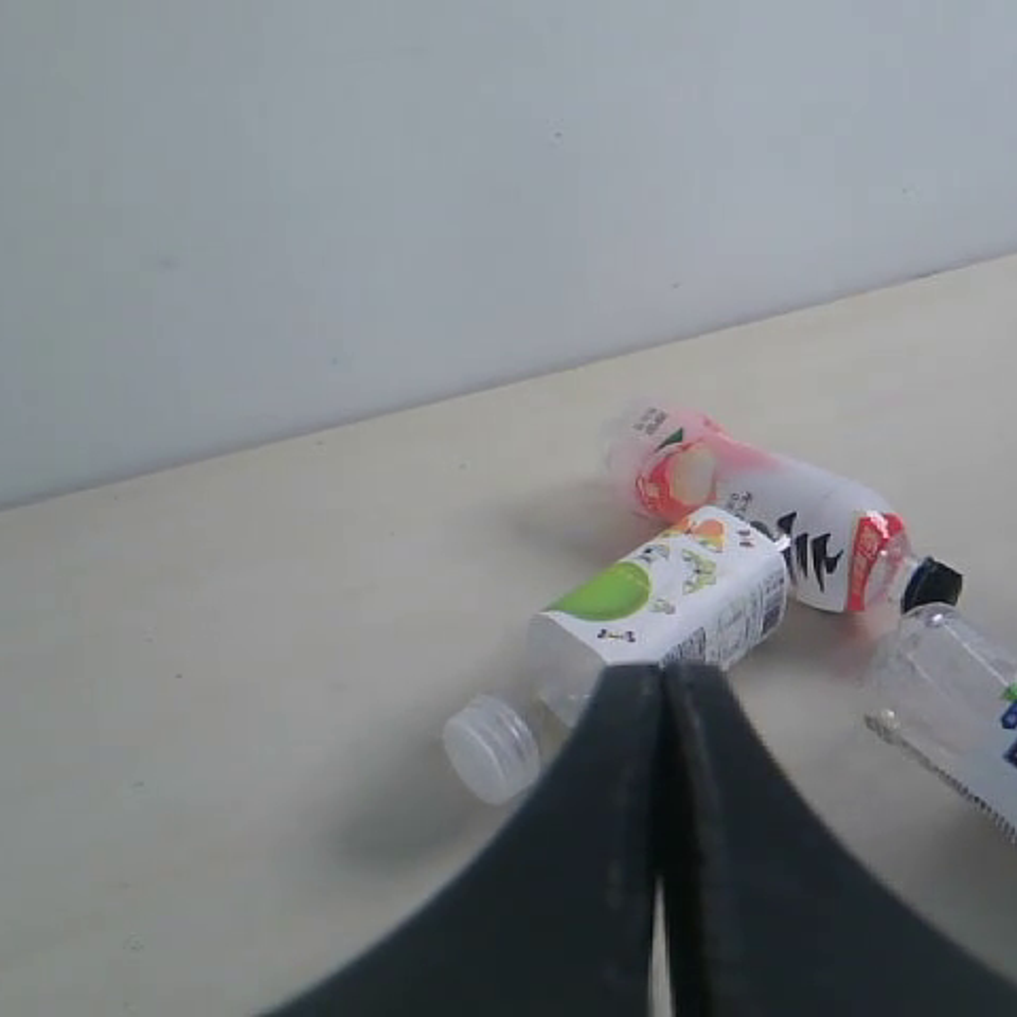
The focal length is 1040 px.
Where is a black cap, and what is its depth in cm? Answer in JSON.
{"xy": [935, 583], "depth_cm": 49.9}
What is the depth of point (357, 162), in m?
0.586
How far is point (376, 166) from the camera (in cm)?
59.2
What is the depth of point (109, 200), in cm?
53.4
